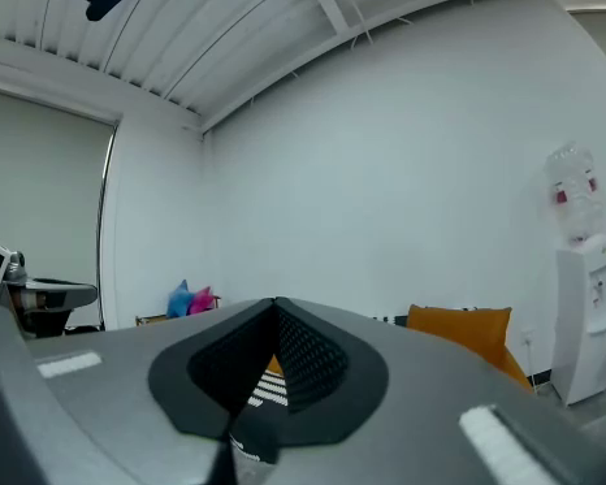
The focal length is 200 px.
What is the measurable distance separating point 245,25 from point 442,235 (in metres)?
2.034

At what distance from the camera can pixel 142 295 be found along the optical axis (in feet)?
4.563

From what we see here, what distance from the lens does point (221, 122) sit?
191.8 centimetres

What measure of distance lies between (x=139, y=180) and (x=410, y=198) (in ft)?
7.105

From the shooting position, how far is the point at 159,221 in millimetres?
1546

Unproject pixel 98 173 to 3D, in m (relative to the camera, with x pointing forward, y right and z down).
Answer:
(1.166, -1.868, -0.542)

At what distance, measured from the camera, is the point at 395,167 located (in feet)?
3.683

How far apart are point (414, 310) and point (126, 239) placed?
2127 millimetres

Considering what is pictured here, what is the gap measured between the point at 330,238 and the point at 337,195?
298mm

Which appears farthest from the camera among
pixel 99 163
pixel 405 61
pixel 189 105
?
pixel 189 105

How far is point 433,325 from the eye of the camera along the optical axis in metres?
0.879

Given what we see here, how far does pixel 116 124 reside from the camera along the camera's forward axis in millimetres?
1194

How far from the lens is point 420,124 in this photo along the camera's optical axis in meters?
1.014

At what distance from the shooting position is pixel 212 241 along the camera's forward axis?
1.988 metres

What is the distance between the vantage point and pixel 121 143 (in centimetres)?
118.0

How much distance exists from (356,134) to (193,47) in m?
1.556

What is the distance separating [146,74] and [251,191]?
1579 mm

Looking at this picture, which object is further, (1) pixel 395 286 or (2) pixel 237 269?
(2) pixel 237 269

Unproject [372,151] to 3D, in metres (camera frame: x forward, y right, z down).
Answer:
(1.184, 0.474, -0.583)

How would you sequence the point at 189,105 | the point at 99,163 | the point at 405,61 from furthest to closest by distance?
the point at 189,105
the point at 99,163
the point at 405,61

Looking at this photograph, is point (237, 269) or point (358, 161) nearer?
point (358, 161)

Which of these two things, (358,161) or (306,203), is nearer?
(358,161)

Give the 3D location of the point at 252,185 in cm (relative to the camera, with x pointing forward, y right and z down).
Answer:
(169.4, -45.5, -51.5)
